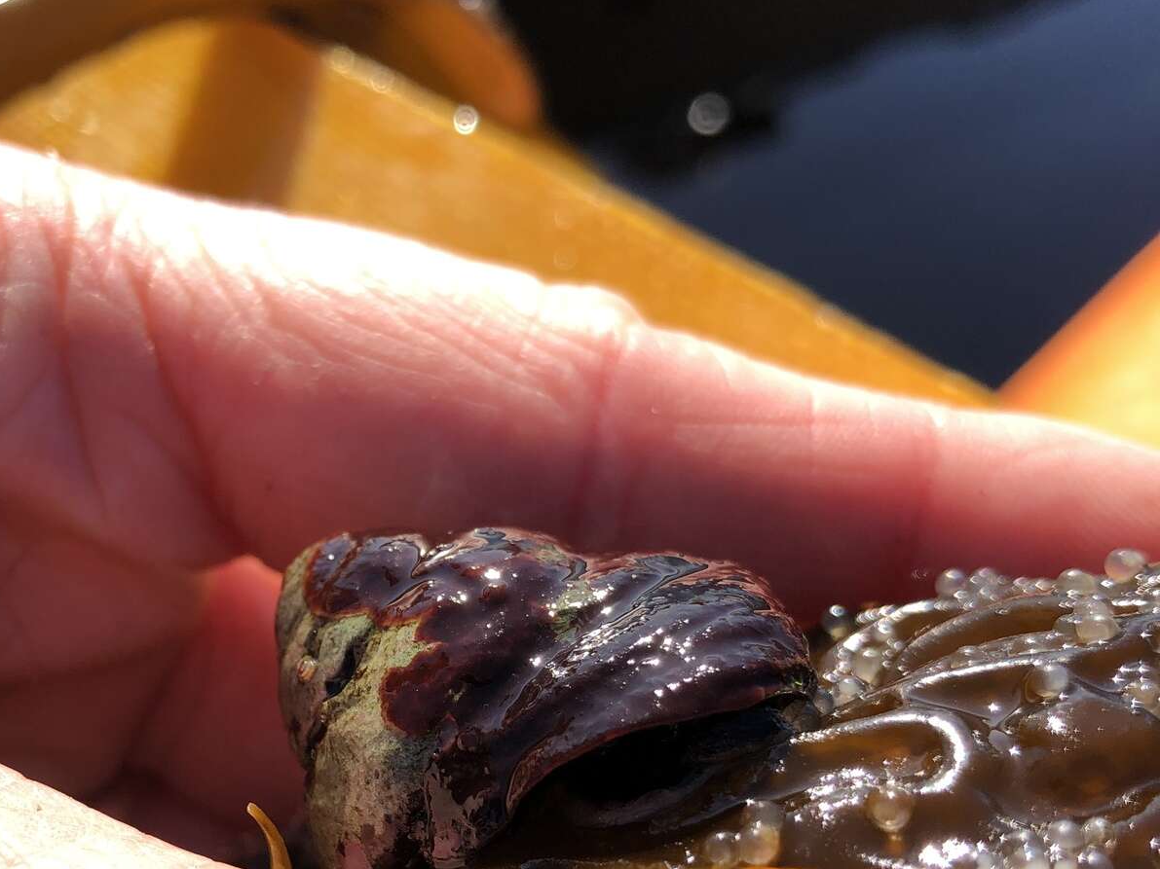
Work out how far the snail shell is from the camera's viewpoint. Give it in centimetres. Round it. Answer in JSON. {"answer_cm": 11}
